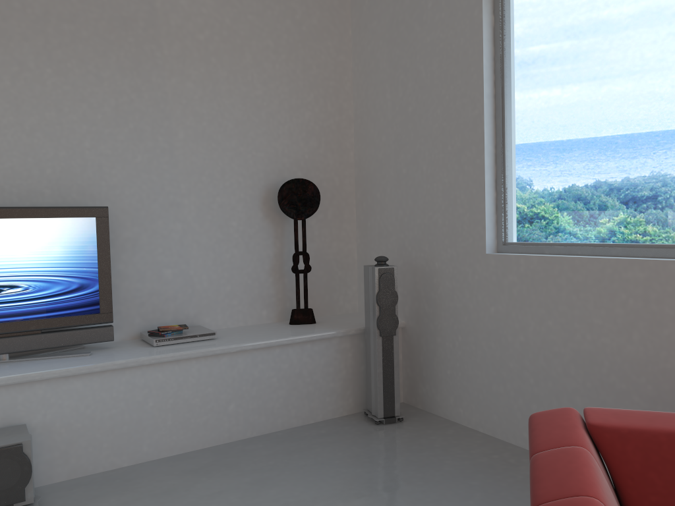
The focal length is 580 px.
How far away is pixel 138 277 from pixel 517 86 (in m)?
2.84

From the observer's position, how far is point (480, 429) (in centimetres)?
392

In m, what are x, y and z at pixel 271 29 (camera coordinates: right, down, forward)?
(-0.52, -1.76, 4.59)

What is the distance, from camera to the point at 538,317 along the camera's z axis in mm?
3476

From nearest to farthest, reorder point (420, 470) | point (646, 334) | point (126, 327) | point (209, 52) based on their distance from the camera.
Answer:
point (646, 334) → point (420, 470) → point (126, 327) → point (209, 52)

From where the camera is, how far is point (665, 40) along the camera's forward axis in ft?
9.54

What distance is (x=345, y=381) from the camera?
432cm

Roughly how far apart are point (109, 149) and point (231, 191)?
0.92 metres

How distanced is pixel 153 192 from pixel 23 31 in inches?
49.6

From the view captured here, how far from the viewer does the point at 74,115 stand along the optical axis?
385 centimetres

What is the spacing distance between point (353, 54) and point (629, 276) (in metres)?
3.01

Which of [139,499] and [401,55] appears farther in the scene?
[401,55]

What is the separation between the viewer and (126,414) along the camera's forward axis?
3.49 m

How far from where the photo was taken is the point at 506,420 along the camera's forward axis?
12.2 ft

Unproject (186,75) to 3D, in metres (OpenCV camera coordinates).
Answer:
(-1.09, -1.29, 4.24)

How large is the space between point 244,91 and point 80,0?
4.08 feet

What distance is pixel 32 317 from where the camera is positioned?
353 cm

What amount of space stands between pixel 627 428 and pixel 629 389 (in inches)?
49.8

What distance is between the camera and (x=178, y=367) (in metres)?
3.65

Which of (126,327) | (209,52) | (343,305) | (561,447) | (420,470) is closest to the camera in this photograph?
(561,447)

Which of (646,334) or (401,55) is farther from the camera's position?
(401,55)

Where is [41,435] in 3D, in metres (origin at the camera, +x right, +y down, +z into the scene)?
(-1.65, 1.02, 3.25)

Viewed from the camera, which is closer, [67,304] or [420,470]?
[420,470]
